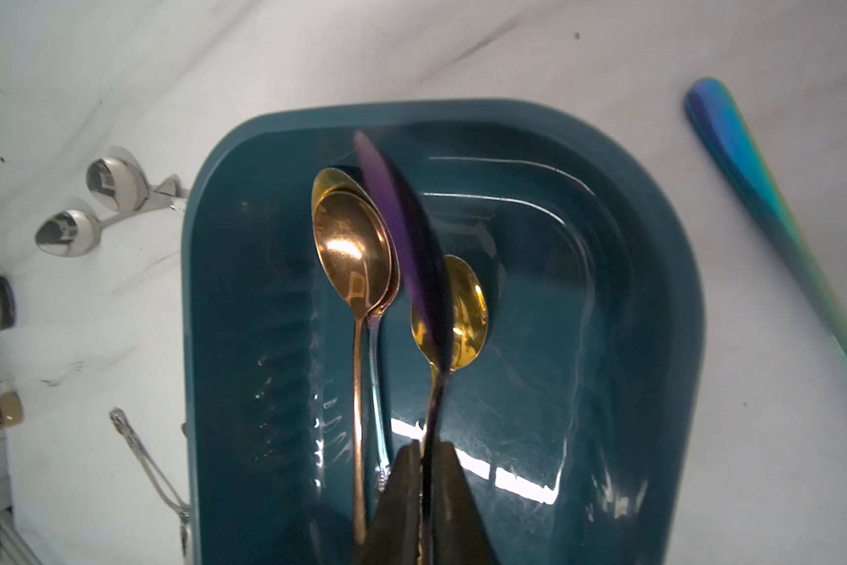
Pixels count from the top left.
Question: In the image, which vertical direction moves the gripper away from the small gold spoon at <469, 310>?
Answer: Down.

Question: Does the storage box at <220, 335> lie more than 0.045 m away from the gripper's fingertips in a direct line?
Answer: Yes.

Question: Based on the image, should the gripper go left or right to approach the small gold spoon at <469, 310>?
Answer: Right.

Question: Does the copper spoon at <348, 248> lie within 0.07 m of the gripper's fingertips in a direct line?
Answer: No.

